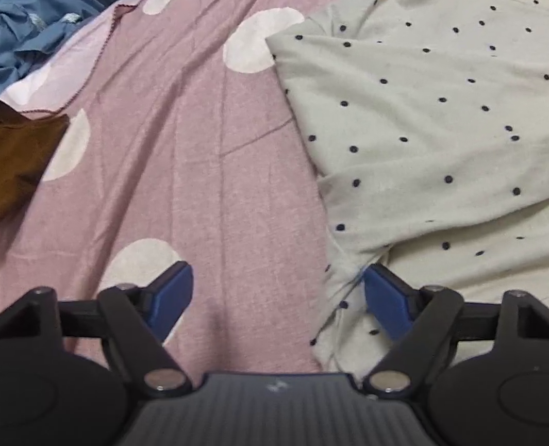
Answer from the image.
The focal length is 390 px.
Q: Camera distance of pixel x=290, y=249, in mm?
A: I'd say 201 millimetres.
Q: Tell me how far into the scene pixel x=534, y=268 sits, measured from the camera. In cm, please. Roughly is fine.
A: The depth is 16 centimetres.
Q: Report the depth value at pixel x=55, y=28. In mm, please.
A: Pixel x=55, y=28 sits about 383 millimetres away.
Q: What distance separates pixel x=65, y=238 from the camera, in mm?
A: Depth: 248 millimetres.
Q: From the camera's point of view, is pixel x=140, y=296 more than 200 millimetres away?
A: No.
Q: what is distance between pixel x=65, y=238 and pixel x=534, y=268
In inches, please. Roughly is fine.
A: They're about 12 inches apart.
